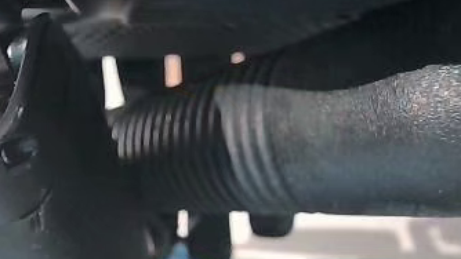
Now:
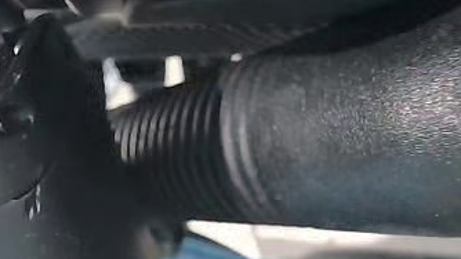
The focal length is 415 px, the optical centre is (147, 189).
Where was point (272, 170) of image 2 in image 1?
moved
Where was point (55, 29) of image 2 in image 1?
on the gripper
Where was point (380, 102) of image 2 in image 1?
moved
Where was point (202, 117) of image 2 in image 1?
on the gripper
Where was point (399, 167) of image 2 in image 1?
moved
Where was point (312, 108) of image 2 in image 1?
moved
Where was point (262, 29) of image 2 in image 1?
on the gripper
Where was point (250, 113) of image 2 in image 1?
moved
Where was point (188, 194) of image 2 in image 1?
on the gripper
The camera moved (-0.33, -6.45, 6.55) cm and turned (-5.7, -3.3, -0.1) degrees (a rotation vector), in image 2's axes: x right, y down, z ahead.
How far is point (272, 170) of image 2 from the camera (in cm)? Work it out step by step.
Same point in image 1: it moved, so can't triangulate
Depth ≈ 5.9 cm
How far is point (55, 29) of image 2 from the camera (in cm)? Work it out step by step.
Same point in image 1: it moves with the camera, so can't triangulate
Depth ≈ 6.0 cm
